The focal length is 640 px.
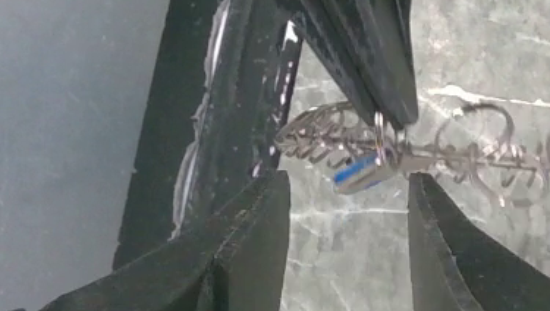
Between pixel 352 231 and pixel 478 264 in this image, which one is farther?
pixel 352 231

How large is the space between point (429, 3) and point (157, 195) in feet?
0.799

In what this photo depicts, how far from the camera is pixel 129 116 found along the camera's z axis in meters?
0.518

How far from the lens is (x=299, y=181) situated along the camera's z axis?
17.56 inches

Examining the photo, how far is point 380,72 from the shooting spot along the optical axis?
0.156 metres

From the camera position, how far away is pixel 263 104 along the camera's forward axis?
465 millimetres

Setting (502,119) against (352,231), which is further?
(352,231)

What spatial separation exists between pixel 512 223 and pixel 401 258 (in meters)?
0.074

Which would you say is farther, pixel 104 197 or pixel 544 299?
pixel 104 197

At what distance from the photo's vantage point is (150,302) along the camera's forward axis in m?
0.078

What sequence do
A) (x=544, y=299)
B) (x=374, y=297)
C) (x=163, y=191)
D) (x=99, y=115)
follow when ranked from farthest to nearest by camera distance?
(x=99, y=115)
(x=163, y=191)
(x=374, y=297)
(x=544, y=299)

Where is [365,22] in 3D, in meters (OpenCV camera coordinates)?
(0.022, -0.031, 0.147)

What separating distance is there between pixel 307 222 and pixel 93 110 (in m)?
0.209

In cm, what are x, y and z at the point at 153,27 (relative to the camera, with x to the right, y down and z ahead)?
(-9.5, -10.2, 51.8)

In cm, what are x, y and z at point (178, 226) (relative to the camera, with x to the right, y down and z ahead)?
(-6.8, 5.1, 48.2)

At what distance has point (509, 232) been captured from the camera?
1.231ft

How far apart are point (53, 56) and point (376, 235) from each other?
1.057 ft

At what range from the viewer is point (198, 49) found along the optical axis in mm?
493

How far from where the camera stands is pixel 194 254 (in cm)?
9.8

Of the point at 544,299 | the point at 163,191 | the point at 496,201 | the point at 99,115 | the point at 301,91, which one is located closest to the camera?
the point at 544,299

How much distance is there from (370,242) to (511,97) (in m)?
0.130

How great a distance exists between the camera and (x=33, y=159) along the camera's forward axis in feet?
1.841

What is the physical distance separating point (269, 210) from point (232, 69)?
0.362 meters
